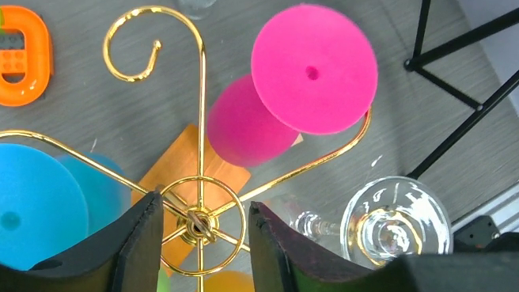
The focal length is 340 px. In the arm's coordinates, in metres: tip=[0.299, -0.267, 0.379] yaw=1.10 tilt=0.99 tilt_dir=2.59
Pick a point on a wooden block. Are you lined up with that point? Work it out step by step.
Wooden block: at (175, 166)
Going straight down, the gripper lands at: (196, 205)
Gap right in the picture ≈ -0.007 m
Gap up in the picture ≈ 0.055 m
Picture right, in the arm's axes = (cos(yaw), sin(yaw)) = (cos(1.10), sin(1.10)) = (0.454, 0.891)
Picture up, in the arm's axes = (-sin(yaw), cos(yaw)) = (-0.891, 0.454)
Move = gap right × picture right + gap up × picture up = -0.007 × (0.454, 0.891) + 0.055 × (-0.891, 0.454) = (-0.052, 0.019) m
Target = tip + move = (0.299, -0.267) + (-0.052, 0.019) = (0.247, -0.248) m
Length of the move = √((-0.052)² + 0.019²) = 0.055 m
Lined up (within 0.02 m)? 0.055 ≥ 0.02, so no
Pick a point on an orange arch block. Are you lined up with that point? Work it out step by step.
Orange arch block: at (28, 62)
Going straight down, the gripper lands at: (196, 205)
Gap right in the picture ≈ -0.214 m
Gap up in the picture ≈ 0.197 m
Picture right, in the arm's axes = (cos(yaw), sin(yaw)) = (cos(1.10), sin(1.10)) = (0.454, 0.891)
Picture up, in the arm's axes = (-sin(yaw), cos(yaw)) = (-0.891, 0.454)
Move = gap right × picture right + gap up × picture up = -0.214 × (0.454, 0.891) + 0.197 × (-0.891, 0.454) = (-0.273, -0.101) m
Target = tip + move = (0.299, -0.267) + (-0.273, -0.101) = (0.026, -0.368) m
Length of the move = √((-0.273)² + (-0.101)²) = 0.291 m
Lined up (within 0.02 m)? 0.291 ≥ 0.02, so no
